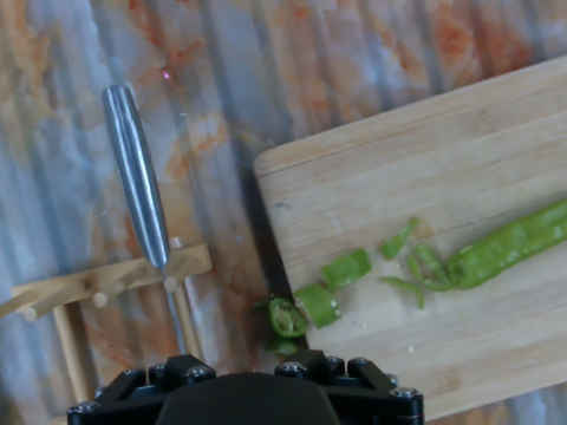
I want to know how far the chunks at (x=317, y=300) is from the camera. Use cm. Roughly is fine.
40 centimeters
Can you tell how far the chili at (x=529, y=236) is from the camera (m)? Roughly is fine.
0.38 meters
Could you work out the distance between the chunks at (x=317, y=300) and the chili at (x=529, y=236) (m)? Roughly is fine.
0.16 meters
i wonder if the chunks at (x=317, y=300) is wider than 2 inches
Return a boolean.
false
